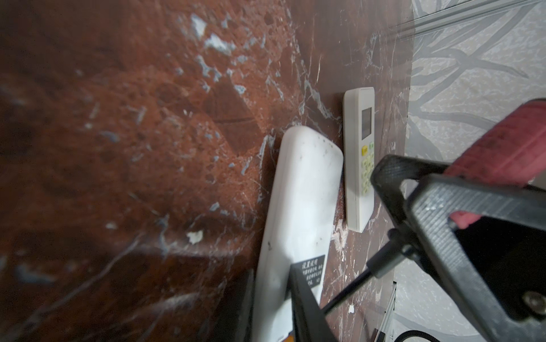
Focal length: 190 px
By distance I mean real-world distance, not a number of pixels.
How far off is pixel (x=98, y=176) from pixel (x=470, y=91)?
758 millimeters.
How far off is pixel (x=251, y=239) from pixel (x=302, y=171)?
42 millimeters.
How far off is pixel (x=399, y=176) from pixel (x=378, y=33)?
250 millimeters.
Camera-to-pixel (x=251, y=239) range?
98 millimeters.
Estimate the distance between the camera and pixel (x=470, y=91).
507 millimeters.
How far back from the lens is pixel (x=378, y=33)?
256 millimeters.
quick q: pixel (x=399, y=176) under 60 millimeters from the cam?
No.
